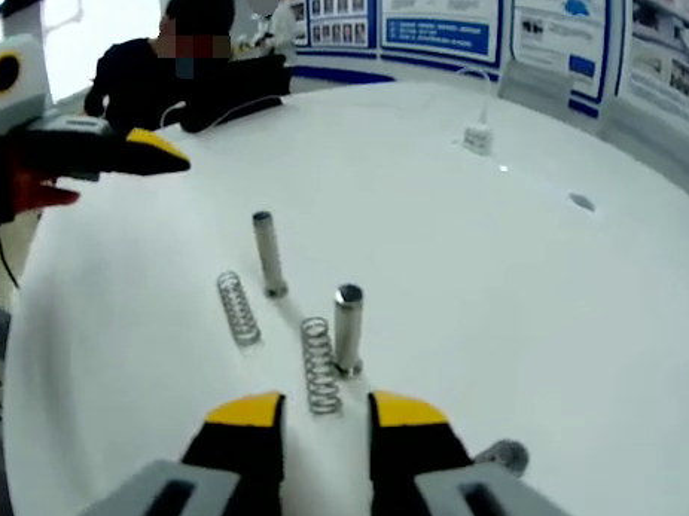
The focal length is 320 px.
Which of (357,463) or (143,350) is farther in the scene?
(143,350)

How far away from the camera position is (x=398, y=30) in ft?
7.024

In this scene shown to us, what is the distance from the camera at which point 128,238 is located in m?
0.246

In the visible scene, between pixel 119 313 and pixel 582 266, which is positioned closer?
pixel 119 313

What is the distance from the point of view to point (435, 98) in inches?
27.50

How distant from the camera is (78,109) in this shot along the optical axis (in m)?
2.558

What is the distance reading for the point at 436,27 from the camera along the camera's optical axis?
1.858 metres

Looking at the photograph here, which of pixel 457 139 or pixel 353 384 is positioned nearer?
pixel 353 384

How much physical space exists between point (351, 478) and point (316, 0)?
3.930 metres

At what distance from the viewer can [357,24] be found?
2425 mm

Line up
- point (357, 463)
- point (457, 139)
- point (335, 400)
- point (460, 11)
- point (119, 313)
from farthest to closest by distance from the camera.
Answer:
point (460, 11) → point (457, 139) → point (119, 313) → point (335, 400) → point (357, 463)

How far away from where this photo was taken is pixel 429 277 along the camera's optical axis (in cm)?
21.1

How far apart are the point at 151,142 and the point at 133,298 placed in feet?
0.371

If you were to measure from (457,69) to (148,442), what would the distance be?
2569mm

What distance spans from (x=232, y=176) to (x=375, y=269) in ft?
0.727

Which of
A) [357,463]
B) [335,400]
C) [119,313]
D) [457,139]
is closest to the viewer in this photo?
[357,463]

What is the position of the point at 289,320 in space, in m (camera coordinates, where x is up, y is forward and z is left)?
(-0.038, 0.183, 0.033)

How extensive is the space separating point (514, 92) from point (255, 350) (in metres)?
2.021

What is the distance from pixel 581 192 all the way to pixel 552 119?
55.8cm

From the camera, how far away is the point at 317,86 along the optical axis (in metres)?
3.392

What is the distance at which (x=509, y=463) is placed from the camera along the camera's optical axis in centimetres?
6.8

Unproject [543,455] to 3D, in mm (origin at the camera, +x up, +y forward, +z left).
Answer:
(-100, 109, -101)

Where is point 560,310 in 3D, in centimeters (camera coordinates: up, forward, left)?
(-3.8, 18.2, -15.4)
